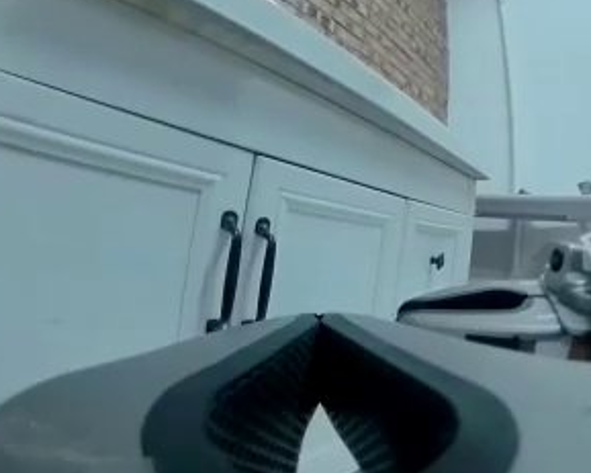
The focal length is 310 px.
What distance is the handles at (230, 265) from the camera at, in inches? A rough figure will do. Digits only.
12

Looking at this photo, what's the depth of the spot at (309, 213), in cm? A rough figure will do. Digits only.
37

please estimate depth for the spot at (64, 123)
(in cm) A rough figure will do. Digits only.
20

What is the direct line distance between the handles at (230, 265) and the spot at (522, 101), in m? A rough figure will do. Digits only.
1.66

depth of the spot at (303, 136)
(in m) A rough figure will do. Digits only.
0.35

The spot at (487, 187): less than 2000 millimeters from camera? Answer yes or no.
Yes

